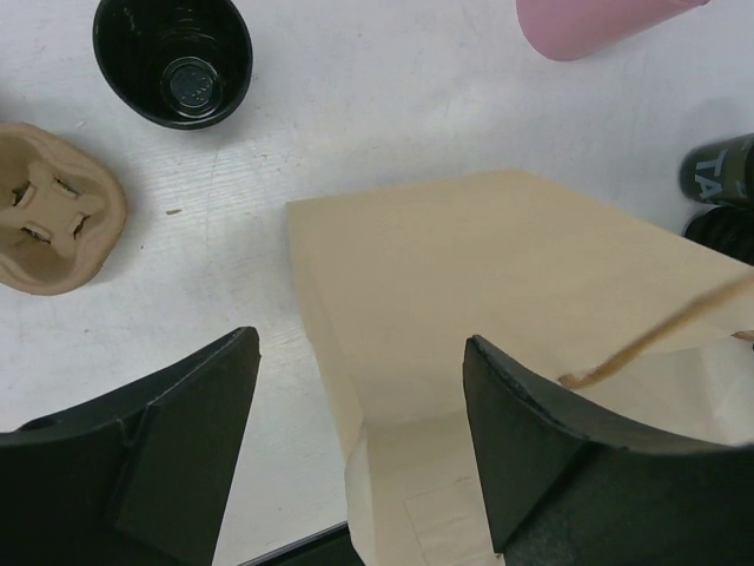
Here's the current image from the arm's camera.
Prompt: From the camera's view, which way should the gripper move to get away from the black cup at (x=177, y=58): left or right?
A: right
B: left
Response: A

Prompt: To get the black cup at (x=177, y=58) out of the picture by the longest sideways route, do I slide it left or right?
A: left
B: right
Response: B

